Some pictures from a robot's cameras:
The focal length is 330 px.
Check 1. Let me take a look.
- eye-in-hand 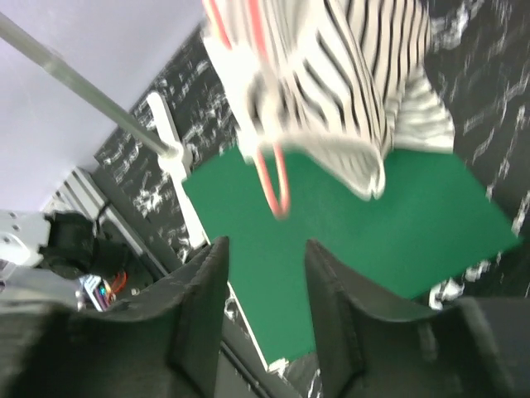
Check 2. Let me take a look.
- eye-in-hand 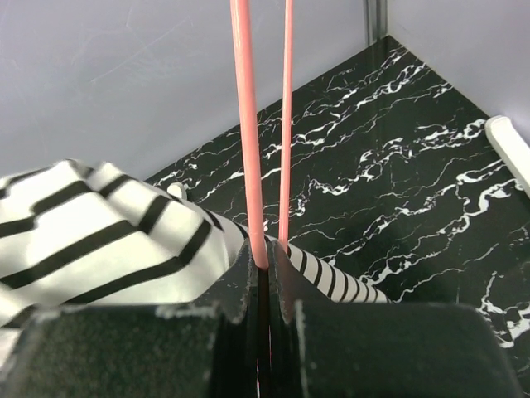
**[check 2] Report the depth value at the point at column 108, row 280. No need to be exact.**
0.11 metres, roughly.

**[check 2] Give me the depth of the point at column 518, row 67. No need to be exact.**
Roughly 0.42 metres.

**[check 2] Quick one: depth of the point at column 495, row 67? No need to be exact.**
0.45 metres from the camera.

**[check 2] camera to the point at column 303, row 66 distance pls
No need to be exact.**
Maybe 0.65 metres.

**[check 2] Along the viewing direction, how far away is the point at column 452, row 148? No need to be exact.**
Maybe 0.51 metres.

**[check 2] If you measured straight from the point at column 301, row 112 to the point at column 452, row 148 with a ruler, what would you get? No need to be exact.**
Straight line: 0.27 metres.

